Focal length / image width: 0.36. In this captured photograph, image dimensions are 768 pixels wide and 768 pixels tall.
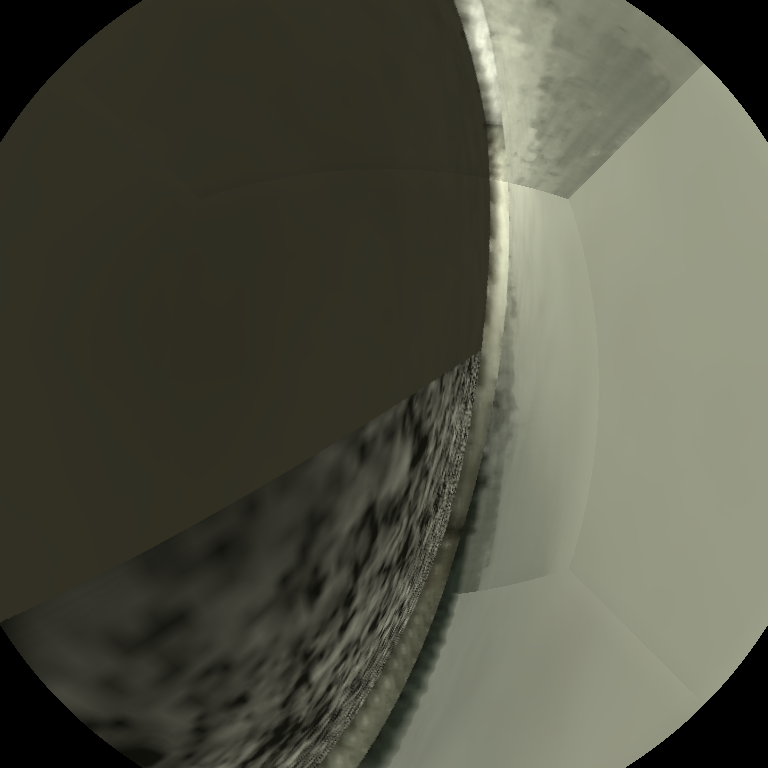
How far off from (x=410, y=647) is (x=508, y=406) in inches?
41.95

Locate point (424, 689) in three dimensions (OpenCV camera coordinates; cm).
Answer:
(4.7, 35.4, 16.9)

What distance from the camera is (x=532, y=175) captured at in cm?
20.4

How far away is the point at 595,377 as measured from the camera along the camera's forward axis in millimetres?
69

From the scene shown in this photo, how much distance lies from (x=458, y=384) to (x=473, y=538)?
12.20 inches

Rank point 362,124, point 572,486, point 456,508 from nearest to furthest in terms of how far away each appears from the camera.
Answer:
point 572,486, point 362,124, point 456,508

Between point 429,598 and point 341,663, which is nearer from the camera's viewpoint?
point 341,663

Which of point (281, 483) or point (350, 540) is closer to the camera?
point (281, 483)

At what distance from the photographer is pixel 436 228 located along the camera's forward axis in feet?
0.770

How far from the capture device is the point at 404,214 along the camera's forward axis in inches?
6.24

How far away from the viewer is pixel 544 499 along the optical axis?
9.8cm

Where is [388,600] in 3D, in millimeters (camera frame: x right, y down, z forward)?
(7, 339, 334)

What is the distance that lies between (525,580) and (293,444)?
110mm

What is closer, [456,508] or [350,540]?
[350,540]

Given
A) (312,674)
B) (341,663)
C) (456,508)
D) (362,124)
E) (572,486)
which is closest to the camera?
(572,486)

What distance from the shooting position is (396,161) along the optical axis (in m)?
0.133

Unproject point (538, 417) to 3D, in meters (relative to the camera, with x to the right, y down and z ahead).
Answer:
(0.098, 0.021, 0.153)

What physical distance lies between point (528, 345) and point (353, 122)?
247 millimetres

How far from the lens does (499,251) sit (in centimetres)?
117.1

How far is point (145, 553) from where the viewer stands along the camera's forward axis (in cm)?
4.1

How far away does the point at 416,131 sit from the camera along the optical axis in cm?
15.1

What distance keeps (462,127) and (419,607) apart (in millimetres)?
1591

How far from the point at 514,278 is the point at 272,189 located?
675 mm
